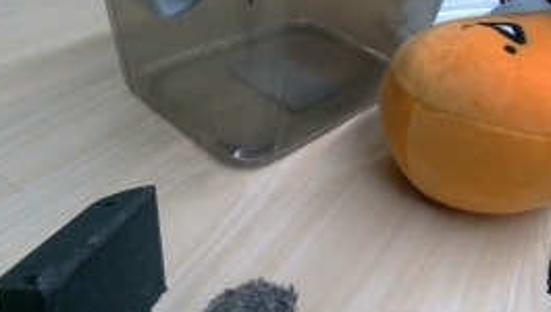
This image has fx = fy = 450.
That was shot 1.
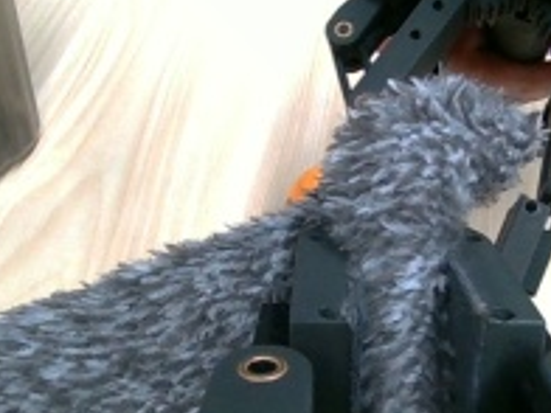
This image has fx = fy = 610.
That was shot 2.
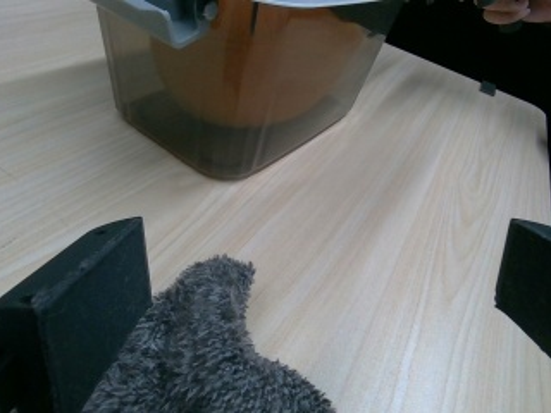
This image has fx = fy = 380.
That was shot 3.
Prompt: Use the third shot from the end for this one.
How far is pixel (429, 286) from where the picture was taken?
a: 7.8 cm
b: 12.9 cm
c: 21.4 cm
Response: c: 21.4 cm

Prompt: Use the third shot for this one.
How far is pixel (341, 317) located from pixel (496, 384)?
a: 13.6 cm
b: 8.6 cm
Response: b: 8.6 cm

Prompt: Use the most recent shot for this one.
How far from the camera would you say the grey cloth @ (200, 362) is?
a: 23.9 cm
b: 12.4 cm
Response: b: 12.4 cm

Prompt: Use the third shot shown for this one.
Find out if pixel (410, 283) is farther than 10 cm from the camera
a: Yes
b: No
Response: a: Yes

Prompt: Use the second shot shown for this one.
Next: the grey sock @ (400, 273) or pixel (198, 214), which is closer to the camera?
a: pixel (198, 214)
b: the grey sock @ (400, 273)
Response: b: the grey sock @ (400, 273)

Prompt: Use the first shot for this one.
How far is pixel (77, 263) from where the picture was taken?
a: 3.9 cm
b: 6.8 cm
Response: b: 6.8 cm

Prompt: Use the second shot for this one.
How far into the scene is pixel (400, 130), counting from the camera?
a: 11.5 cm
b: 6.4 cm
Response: a: 11.5 cm

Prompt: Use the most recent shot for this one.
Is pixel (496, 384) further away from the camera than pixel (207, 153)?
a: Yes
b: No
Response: b: No

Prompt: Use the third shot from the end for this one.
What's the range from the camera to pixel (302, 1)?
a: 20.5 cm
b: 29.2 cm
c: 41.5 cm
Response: a: 20.5 cm

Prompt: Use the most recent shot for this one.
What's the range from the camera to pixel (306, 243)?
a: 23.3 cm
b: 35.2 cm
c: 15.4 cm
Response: a: 23.3 cm

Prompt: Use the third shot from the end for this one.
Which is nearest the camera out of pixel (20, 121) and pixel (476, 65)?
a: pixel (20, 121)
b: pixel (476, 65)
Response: b: pixel (476, 65)

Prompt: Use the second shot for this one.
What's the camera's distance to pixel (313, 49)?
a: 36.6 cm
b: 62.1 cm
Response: a: 36.6 cm

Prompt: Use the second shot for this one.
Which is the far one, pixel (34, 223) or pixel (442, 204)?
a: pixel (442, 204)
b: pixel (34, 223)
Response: b: pixel (34, 223)

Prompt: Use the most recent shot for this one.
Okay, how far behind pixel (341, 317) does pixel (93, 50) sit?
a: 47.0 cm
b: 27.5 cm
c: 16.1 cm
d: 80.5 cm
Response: c: 16.1 cm

